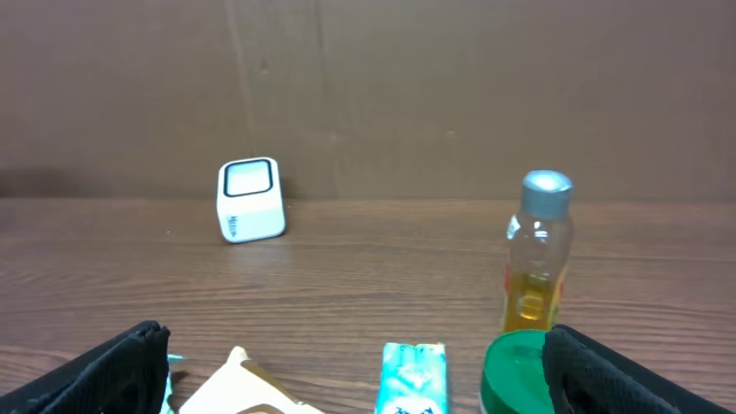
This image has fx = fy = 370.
Operator: Which object has the greater depth, the surface at <345, 319> or the surface at <382, 153>?
Robot: surface at <382, 153>
Operator: what's the gap in depth from the surface at <661, 335> to the surface at <273, 130>
Give it in centimetres. Digits only.
Robot: 30.9
Operator: i need the depth for the surface at <573, 266>
Give it in centimetres. Digits only.
Robot: 43.3
